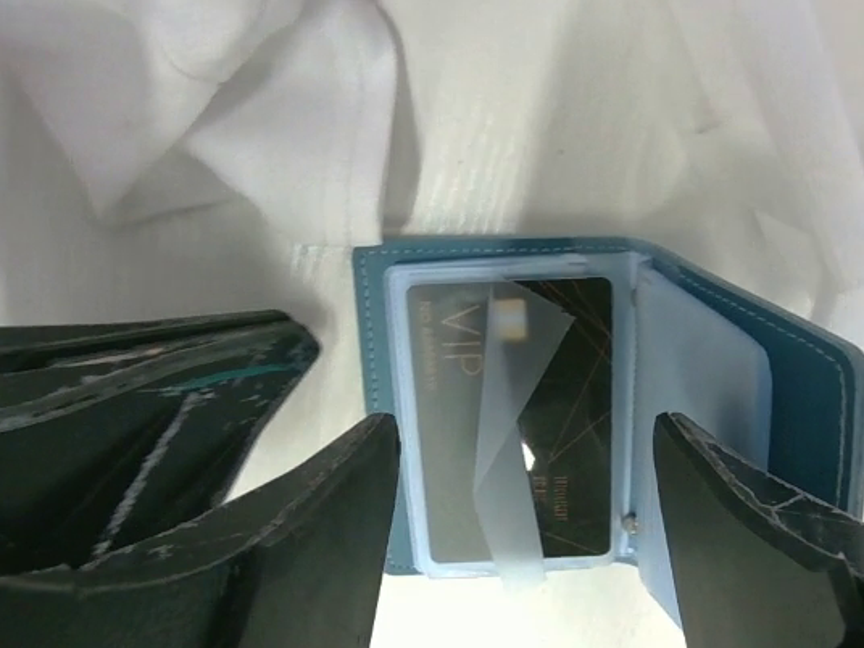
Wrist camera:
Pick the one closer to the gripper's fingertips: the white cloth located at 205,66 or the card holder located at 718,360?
the card holder
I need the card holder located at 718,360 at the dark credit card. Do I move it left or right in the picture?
left
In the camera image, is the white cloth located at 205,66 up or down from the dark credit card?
up
